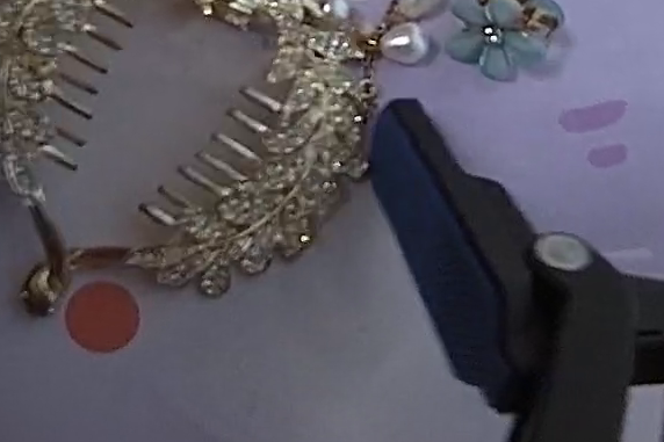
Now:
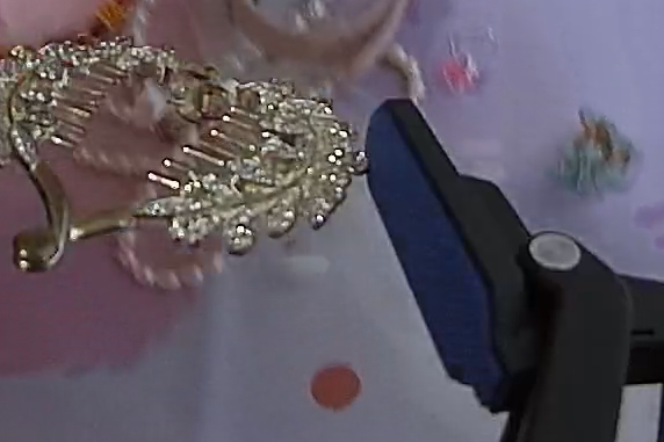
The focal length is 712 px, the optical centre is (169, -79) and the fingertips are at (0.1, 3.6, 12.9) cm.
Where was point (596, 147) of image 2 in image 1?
[508, 5]
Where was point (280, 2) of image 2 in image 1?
out of view
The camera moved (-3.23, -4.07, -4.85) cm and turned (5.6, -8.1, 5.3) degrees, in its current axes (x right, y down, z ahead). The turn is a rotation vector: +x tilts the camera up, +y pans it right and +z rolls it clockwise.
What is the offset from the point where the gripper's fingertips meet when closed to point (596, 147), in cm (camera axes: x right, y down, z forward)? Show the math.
Match in image 1: (508, 5)
Lens distortion: too large to triangulate
Estimated depth ≈ 16.5 cm
Right of the camera ≈ 11.9 cm
Down from the camera ≈ 6.3 cm
From the fingertips = (right, down, depth) - fingertips = (11.9, 6.3, 16.5) - (0.1, 3.6, 12.9) = (11.8, 2.7, 3.6) cm
Would closing now pinch that exact spot? no
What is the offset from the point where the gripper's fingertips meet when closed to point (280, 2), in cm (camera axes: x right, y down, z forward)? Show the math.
Match in image 1: out of view, so can't triangulate
Estimated depth ≈ 21.9 cm
Right of the camera = (x - centre x) · depth / focal length = (280 - 169) · 21.9 / 712 = 3.4 cm
Down from the camera = (y - centre y) · depth / focal length = (2 - (-79)) · 21.9 / 712 = 2.5 cm
From the fingertips = (right, down, depth) - fingertips = (3.4, 2.5, 21.9) - (0.1, 3.6, 12.9) = (3.3, -1.1, 9.0) cm
Would closing now pinch that exact spot? no
